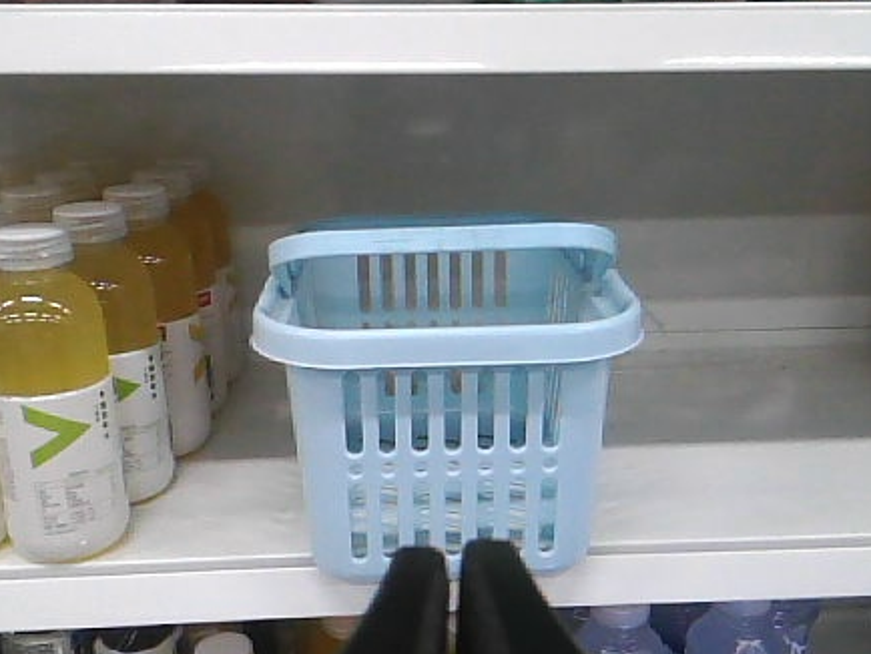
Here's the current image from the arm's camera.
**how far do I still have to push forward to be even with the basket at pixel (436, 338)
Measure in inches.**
13.2

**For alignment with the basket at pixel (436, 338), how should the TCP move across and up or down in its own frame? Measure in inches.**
left by 0.1; down by 3.4

